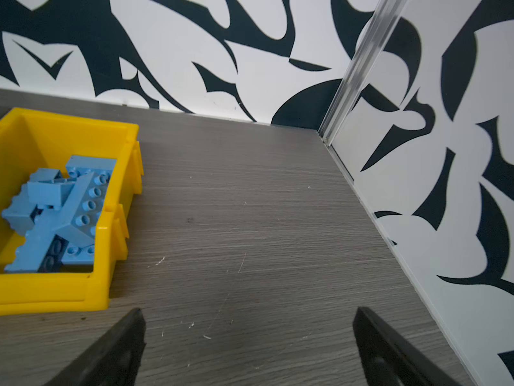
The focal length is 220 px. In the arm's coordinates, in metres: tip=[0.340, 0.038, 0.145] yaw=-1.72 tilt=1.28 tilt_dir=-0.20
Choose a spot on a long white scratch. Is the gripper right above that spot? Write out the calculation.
Long white scratch: pixel (217, 315)
Where the gripper would land: (221, 377)
Error right in the image ≈ -0.009 m
Error up in the image ≈ 0.046 m
Image right, in the arm's axes = (cos(yaw), sin(yaw)) = (cos(-1.72), sin(-1.72)) = (-0.149, -0.989)
Image up, in the arm's axes = (-sin(yaw), cos(yaw)) = (0.989, -0.149)
Move = error right × image right + error up × image up = -0.009 × (-0.149, -0.989) + 0.046 × (0.989, -0.149) = (0.047, 0.002) m
Target = tip + move = (0.340, 0.038) + (0.047, 0.002) = (0.387, 0.040) m
Length of the move = √(0.047² + 0.002²) = 0.047 m
Lined up (within 0.02 m)? 0.047 ≥ 0.02, so no
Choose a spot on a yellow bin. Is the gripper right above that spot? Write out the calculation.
Yellow bin: pixel (35, 140)
Where the gripper would land: (221, 377)
Error right in the image ≈ -0.229 m
Error up in the image ≈ 0.181 m
Image right, in the arm's axes = (cos(yaw), sin(yaw)) = (cos(-1.72), sin(-1.72)) = (-0.149, -0.989)
Image up, in the arm's axes = (-sin(yaw), cos(yaw)) = (0.989, -0.149)
Move = error right × image right + error up × image up = -0.229 × (-0.149, -0.989) + 0.181 × (0.989, -0.149) = (0.213, 0.200) m
Target = tip + move = (0.340, 0.038) + (0.213, 0.200) = (0.553, 0.238) m
Length of the move = √(0.213² + 0.200²) = 0.292 m
Lined up (within 0.02 m)? 0.292 ≥ 0.02, so no
